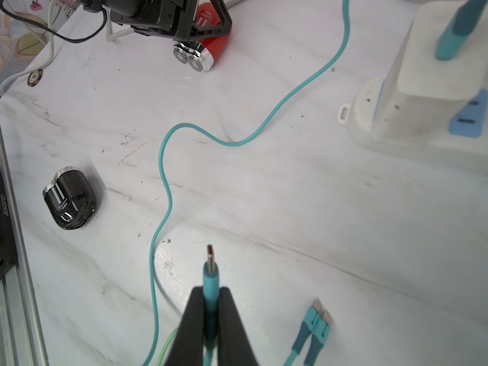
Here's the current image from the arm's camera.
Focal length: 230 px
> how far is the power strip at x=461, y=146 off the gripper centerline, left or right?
Right by 6.3 inches
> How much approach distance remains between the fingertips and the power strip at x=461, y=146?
3.0 inches
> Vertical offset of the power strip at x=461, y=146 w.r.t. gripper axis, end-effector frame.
Up by 1.5 inches
